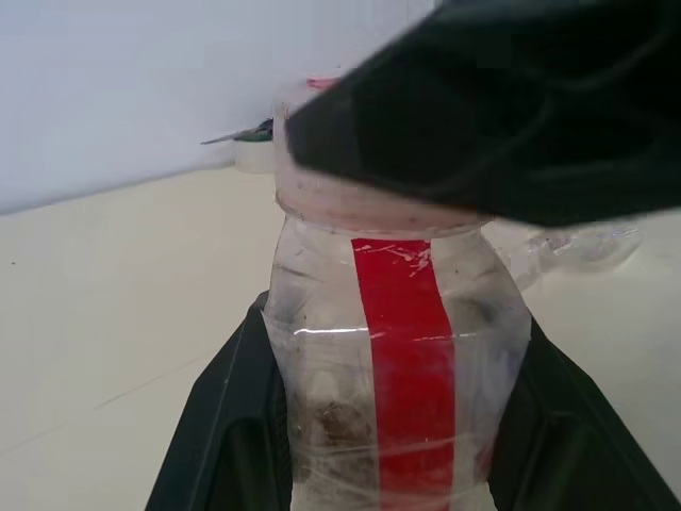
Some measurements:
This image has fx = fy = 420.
In the depth comparison of pixel column 569, row 267 and pixel column 422, row 470, the closer one is pixel column 422, row 470.
The camera is separated from pixel column 343, row 462 by 6 cm.
Along the camera's viewing axis, pixel column 382, row 416 is 6 cm out.
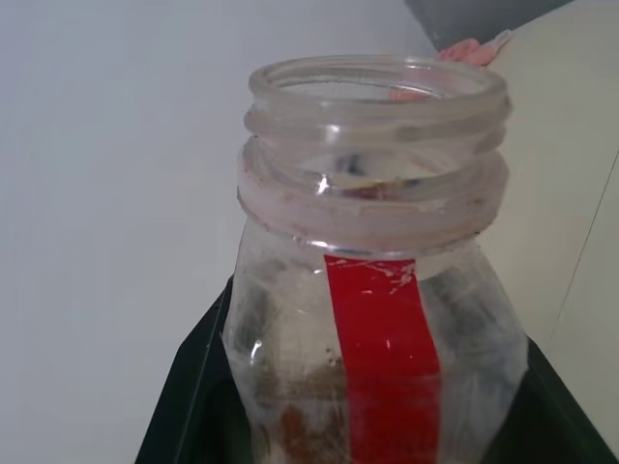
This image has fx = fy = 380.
In the depth comparison of pixel column 581, row 224 and pixel column 218, row 370, the closer one is pixel column 218, row 370.
The camera is separated from pixel column 225, row 355 by 7 cm.
Along the camera's viewing axis, pixel column 557, row 304 is 26 cm out.
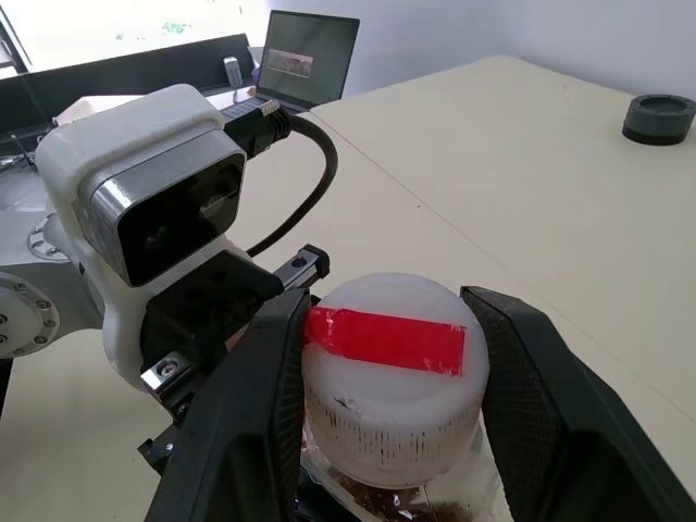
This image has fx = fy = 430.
In the depth comparison of pixel column 488, row 423 and pixel column 176, row 313, the closer one is pixel column 488, row 423.
The camera is separated from pixel column 320, row 372 by 8 cm.
Along the camera's viewing axis, pixel column 538, row 276 is 34 cm out.
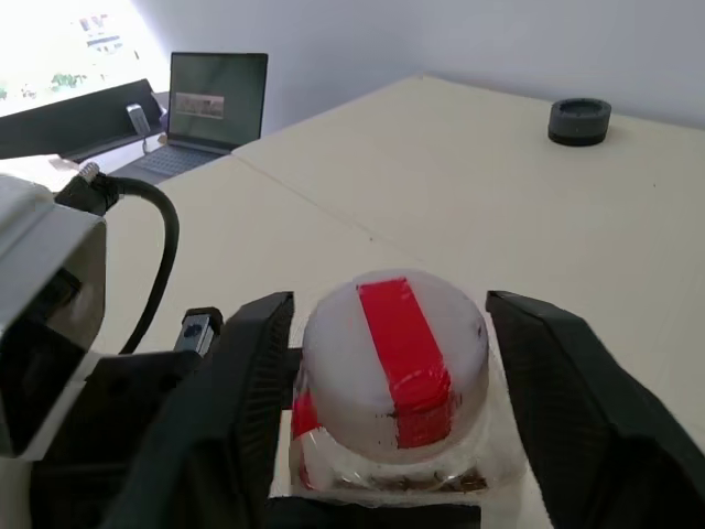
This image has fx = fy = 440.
In the depth comparison of pixel column 169, row 161 and pixel column 358, row 375, the closer one is pixel column 358, row 375.
The camera is separated from pixel column 191, row 346 by 14 cm.
Along the camera's viewing axis, pixel column 247, row 123 is 90 cm out.
